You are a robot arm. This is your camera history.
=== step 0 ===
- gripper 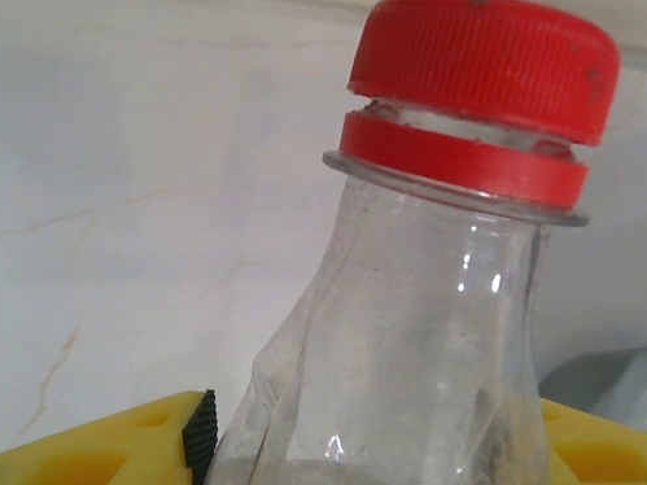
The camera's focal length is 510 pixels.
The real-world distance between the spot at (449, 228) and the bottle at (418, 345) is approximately 1.6 cm.
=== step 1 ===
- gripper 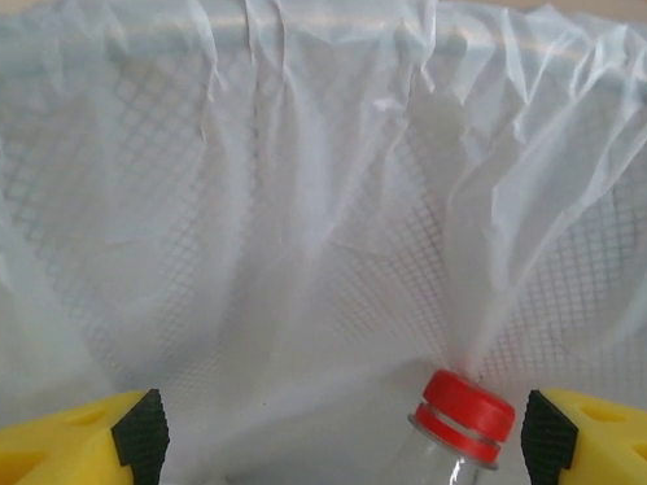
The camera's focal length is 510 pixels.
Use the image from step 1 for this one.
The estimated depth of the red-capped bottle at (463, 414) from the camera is 16.4 cm.
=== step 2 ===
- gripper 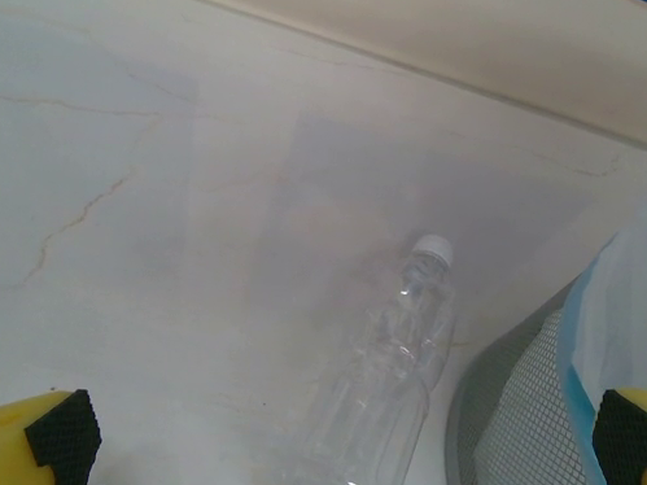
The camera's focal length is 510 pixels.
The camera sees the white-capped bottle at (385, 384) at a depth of 32.1 cm.
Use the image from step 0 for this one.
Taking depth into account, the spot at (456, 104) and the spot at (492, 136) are 0.6 cm apart.
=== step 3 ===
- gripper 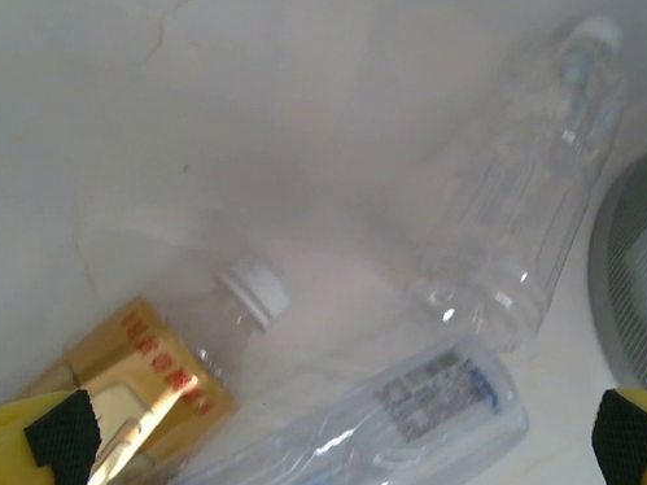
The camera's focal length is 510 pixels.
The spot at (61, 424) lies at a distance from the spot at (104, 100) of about 22.5 cm.
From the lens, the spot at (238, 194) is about 26.8 cm away.
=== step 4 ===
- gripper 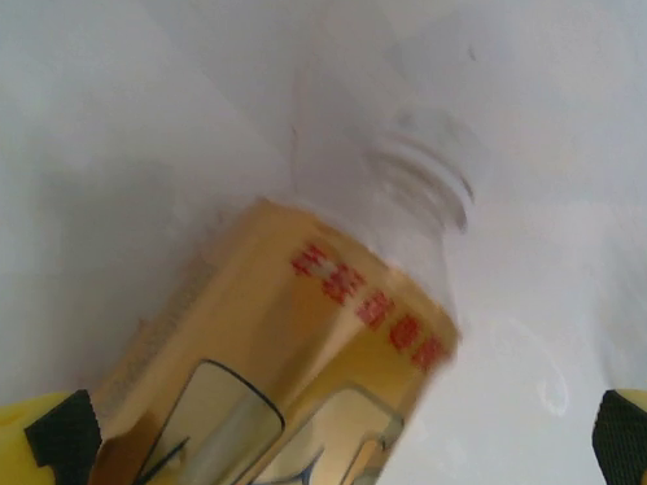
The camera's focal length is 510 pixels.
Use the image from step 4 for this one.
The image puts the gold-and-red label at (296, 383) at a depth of 9.8 cm.
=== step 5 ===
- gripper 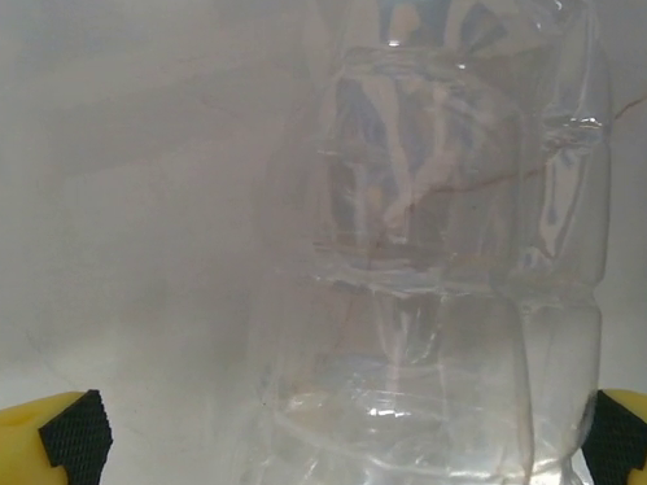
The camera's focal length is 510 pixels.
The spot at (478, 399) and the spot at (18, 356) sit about 10.9 cm from each other.
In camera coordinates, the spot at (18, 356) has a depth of 12.1 cm.
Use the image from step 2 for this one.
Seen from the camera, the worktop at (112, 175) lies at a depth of 35.5 cm.
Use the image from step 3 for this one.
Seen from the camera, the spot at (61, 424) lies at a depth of 8.6 cm.
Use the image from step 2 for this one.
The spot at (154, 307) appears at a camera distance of 31.6 cm.
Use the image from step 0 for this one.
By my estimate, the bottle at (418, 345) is 6.8 cm from the camera.
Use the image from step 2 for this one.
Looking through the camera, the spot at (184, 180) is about 36.9 cm away.
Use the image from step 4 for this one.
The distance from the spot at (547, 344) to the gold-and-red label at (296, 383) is 13.8 cm.
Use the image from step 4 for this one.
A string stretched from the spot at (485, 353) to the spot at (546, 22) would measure 12.6 cm.
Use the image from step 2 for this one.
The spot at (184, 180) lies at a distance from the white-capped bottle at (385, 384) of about 19.9 cm.
